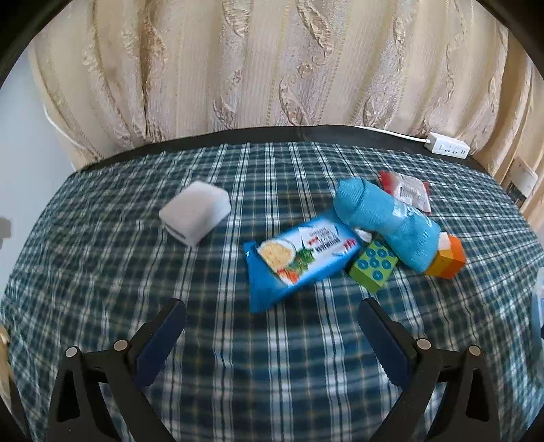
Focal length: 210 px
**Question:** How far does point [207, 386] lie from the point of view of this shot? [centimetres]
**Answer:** 11.1

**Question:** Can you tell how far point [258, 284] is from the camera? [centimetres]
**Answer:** 15.1

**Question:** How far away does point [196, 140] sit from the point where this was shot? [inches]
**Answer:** 13.5

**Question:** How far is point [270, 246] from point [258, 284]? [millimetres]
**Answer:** 30

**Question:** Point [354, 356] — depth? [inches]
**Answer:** 4.8

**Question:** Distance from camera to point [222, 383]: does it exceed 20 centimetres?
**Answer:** No

